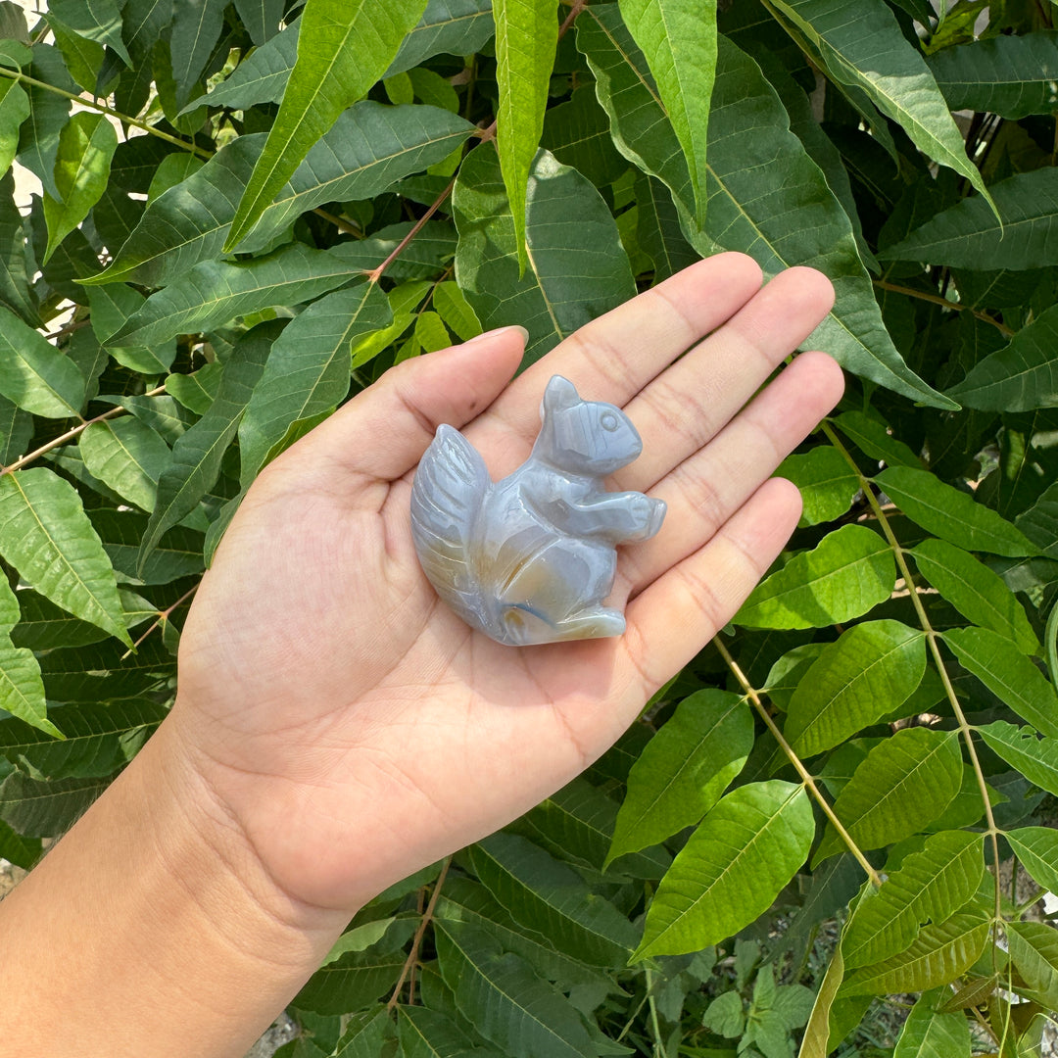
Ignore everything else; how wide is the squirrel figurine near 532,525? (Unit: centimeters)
6 centimeters
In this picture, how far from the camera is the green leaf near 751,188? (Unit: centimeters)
29 centimeters
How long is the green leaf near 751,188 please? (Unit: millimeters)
111 millimeters
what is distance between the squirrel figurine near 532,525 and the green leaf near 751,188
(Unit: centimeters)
9 centimeters
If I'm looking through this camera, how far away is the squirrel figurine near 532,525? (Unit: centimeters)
32 centimeters
